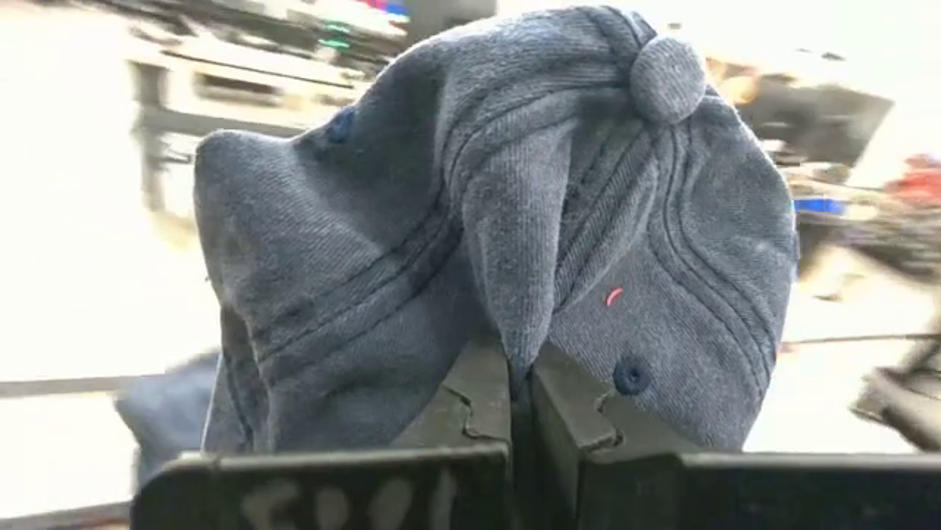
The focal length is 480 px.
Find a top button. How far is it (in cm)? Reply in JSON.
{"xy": [669, 77], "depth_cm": 10.6}
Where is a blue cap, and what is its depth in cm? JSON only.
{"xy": [485, 221], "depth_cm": 10.1}
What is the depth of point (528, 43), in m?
0.105
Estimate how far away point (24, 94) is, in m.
2.234
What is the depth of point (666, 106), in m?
0.107
